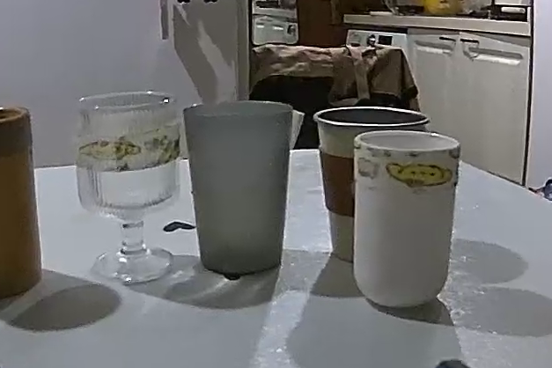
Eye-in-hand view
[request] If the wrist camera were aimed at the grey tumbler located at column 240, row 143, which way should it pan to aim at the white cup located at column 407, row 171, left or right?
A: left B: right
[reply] B
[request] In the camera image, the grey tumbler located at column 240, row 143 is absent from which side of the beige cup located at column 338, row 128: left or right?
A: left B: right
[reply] B
